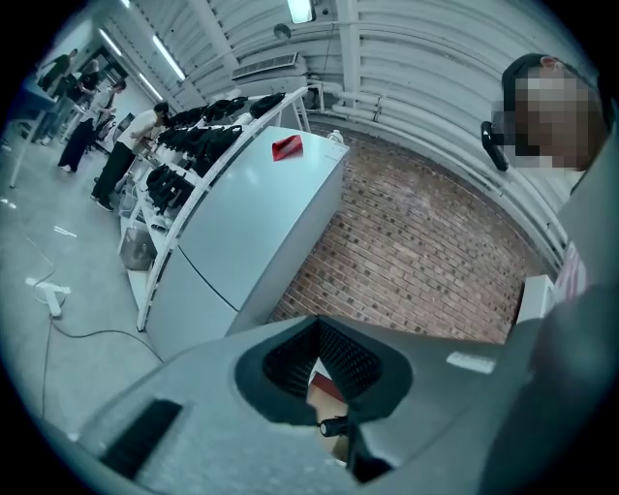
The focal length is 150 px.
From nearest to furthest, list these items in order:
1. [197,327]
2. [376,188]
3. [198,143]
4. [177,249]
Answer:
[197,327] < [177,249] < [198,143] < [376,188]

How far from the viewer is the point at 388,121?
3.383ft

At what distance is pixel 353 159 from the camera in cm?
129.6

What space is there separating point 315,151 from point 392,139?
132.3 centimetres

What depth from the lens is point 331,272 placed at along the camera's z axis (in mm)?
1079

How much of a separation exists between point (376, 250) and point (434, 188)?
0.882 metres

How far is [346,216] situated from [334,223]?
0.372 feet

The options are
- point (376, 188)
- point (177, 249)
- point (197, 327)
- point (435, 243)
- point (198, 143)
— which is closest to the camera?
point (197, 327)

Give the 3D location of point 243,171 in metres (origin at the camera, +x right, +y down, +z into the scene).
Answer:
(-0.331, -0.376, 0.645)

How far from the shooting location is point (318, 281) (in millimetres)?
1083

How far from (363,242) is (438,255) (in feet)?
2.079

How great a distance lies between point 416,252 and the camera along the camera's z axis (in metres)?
0.979

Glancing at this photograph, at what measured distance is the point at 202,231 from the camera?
1.982 feet

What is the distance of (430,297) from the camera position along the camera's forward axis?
87.6 cm

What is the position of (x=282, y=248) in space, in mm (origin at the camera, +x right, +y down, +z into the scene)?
(-107, 4, 569)

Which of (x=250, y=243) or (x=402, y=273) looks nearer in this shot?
(x=250, y=243)

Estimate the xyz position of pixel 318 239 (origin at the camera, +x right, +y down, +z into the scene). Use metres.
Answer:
(0.070, -0.063, 1.163)

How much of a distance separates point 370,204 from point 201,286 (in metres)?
1.273

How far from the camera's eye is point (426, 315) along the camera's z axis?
0.852 meters

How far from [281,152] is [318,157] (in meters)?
0.182

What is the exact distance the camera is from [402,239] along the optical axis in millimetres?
1026

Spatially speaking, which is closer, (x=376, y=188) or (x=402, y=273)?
(x=402, y=273)

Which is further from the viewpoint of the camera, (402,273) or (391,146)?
(391,146)
